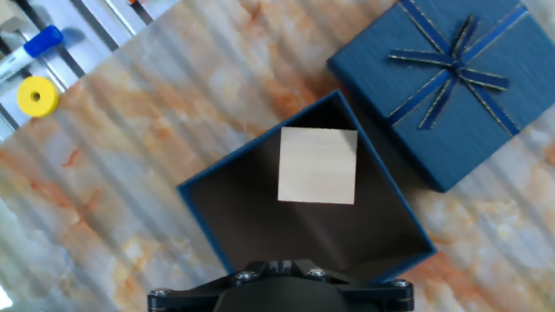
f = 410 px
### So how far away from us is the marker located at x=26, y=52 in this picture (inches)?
14.5 inches

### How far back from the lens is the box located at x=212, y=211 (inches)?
14.9 inches

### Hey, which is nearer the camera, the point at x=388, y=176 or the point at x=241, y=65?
the point at x=388, y=176

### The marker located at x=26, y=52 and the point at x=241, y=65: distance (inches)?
7.4 inches

